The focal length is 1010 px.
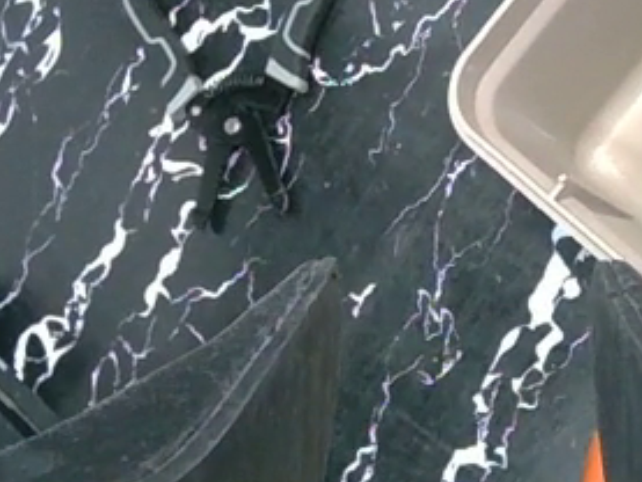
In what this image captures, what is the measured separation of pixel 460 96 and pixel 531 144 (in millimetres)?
47

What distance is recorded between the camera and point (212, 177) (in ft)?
1.574

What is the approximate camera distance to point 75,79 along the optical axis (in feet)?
1.747

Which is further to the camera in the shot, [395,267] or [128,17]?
[128,17]

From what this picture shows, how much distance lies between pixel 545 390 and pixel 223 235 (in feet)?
0.549

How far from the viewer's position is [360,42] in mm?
458

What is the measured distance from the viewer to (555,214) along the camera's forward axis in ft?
0.959

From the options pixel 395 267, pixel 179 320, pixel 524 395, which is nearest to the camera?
pixel 524 395

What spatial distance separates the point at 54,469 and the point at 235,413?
19 mm

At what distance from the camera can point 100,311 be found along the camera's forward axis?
0.503 meters

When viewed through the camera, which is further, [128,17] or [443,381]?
[128,17]

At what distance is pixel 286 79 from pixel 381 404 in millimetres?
150

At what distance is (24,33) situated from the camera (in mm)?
554

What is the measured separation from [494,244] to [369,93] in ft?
0.303

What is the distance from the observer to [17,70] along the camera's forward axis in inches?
21.73

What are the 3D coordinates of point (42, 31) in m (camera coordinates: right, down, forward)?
(-0.144, -0.111, 0.548)

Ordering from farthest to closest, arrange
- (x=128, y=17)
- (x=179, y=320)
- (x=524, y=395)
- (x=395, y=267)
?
1. (x=128, y=17)
2. (x=179, y=320)
3. (x=395, y=267)
4. (x=524, y=395)

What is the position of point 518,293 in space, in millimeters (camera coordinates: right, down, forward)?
(81, 21, 407)

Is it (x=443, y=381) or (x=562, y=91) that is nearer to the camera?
(x=562, y=91)

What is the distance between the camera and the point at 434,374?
41.9cm

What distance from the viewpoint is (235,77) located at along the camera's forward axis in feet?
1.575

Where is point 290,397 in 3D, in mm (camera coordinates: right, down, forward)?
(-3, 18, 119)

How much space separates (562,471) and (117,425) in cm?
32.7
